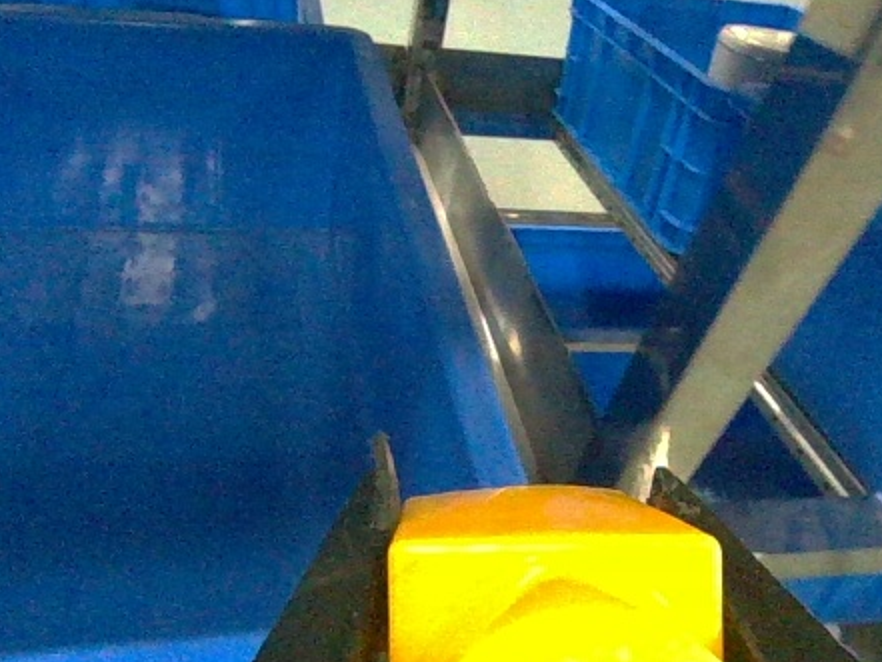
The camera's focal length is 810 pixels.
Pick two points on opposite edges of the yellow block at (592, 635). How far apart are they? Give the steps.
Physical size: about 3.0 cm
Endpoints: (391, 635), (721, 635)
Size in the image = 721 - 391 = 330 px
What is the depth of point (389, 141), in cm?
46.1
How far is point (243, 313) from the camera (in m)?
0.589
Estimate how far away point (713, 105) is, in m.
0.691
